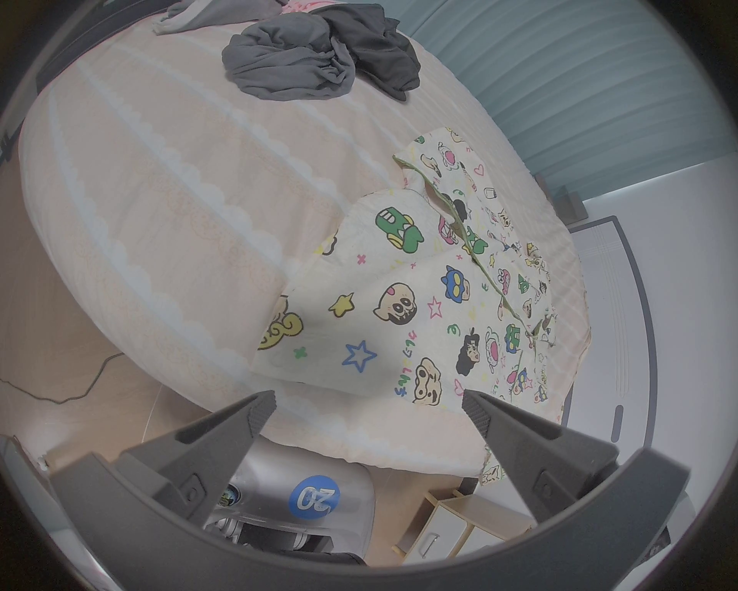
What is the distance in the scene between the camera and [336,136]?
0.18 metres

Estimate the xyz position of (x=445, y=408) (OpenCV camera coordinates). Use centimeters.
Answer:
(7.9, 11.5, 18.0)

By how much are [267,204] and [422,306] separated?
0.534ft

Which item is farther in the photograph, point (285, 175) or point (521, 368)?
point (521, 368)

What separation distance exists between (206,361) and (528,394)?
1.540 ft

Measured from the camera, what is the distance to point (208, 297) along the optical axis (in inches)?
4.21

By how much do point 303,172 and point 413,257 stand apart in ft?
0.41

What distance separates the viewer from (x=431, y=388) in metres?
0.17

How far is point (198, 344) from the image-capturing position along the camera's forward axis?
10.1 cm

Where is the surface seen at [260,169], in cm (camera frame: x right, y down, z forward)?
(-8.8, -10.3, 13.5)

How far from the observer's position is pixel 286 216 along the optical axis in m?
0.14

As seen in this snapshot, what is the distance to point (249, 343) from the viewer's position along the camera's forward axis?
11.6 centimetres

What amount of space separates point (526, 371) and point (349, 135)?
0.46m

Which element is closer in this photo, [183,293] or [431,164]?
[183,293]

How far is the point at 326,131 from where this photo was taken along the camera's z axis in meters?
0.17

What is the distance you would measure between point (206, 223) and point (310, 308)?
0.10 m

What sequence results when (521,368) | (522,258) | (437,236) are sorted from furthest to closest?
(522,258) → (521,368) → (437,236)

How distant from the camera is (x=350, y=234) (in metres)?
0.13

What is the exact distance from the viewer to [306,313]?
0.13 metres

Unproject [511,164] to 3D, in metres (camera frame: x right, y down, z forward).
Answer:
(0.574, -0.527, 0.599)

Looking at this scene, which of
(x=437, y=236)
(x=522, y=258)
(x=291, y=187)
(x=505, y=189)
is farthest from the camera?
(x=505, y=189)

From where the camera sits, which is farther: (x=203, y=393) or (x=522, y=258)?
(x=522, y=258)

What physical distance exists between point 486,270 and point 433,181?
0.471 ft
